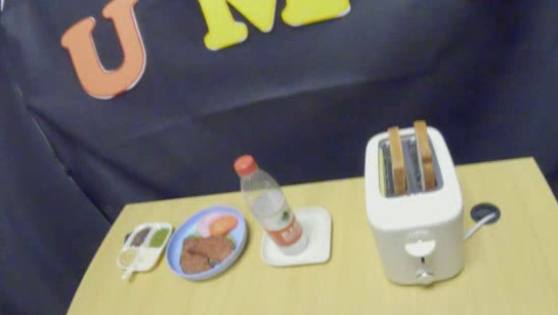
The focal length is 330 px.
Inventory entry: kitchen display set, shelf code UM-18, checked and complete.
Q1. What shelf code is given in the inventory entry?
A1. The shelf code is UM-18.

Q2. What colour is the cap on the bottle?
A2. The cap on the bottle is red.

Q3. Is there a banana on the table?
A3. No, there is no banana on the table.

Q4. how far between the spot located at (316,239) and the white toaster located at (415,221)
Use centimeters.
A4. 27.0 cm

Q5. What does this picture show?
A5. It shows a light wooden table with a toaster holding bread, a bottle on a white dish, a plate of food and a small divided tray, in front of a dark cloth with colourful letters on it.

